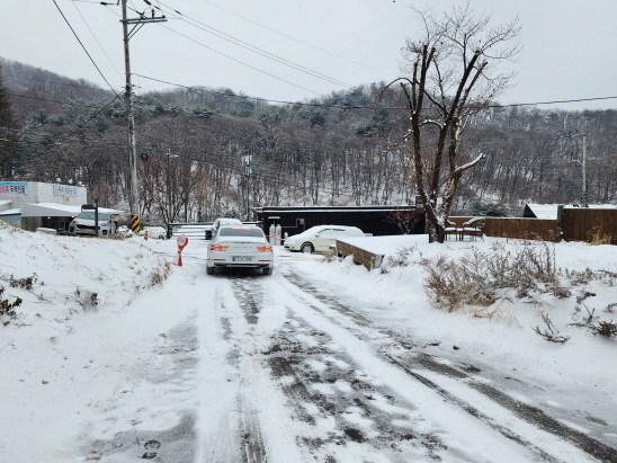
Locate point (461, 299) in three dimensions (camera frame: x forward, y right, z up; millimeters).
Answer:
(6382, 2559, -1136)

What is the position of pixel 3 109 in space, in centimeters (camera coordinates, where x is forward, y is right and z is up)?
(2952, -2393, 954)

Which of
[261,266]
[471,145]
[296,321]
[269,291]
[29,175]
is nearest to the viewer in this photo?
[296,321]

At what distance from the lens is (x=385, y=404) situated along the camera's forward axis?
330 centimetres

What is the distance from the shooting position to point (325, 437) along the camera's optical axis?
9.04 ft

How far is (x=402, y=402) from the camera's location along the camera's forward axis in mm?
3353

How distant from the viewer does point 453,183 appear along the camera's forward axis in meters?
13.8

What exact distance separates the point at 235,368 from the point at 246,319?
7.41ft

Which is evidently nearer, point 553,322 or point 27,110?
point 553,322

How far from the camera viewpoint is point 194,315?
6.59 metres

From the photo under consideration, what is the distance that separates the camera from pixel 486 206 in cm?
4110

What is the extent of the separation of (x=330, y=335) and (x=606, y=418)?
10.4 ft

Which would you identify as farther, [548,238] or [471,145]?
[471,145]

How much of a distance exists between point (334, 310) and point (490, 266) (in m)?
2.87

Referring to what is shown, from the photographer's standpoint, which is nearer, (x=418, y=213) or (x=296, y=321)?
(x=296, y=321)

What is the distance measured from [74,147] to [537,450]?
7202cm

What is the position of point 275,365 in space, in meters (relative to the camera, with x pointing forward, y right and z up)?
(4.24, -0.38, -1.51)

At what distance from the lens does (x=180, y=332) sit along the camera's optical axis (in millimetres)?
5559

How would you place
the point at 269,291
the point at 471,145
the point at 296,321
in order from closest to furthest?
1. the point at 296,321
2. the point at 269,291
3. the point at 471,145

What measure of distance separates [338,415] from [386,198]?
71.6 m

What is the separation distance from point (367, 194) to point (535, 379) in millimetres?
71386

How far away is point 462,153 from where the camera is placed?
1941 centimetres

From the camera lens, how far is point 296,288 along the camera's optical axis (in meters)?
9.48
